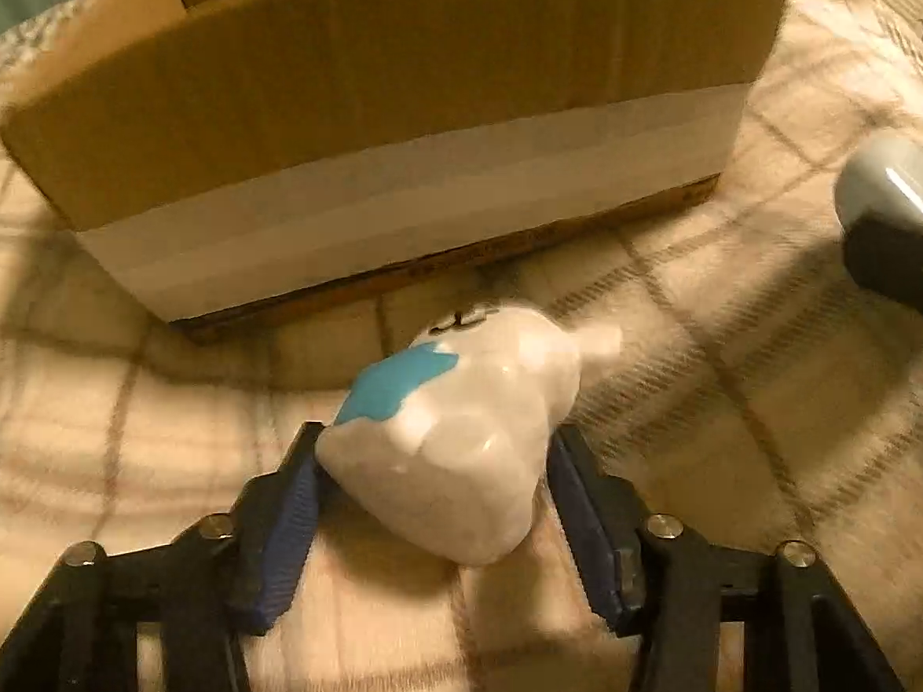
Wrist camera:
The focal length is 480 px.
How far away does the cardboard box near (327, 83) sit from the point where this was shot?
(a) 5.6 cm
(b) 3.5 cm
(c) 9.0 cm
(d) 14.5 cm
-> c
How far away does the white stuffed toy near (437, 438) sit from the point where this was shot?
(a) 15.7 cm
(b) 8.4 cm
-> b
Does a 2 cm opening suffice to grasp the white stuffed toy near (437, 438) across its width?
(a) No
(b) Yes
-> a
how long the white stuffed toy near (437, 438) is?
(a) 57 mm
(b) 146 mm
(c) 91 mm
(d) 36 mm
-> a
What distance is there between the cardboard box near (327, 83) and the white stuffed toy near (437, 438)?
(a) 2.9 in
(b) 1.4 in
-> a
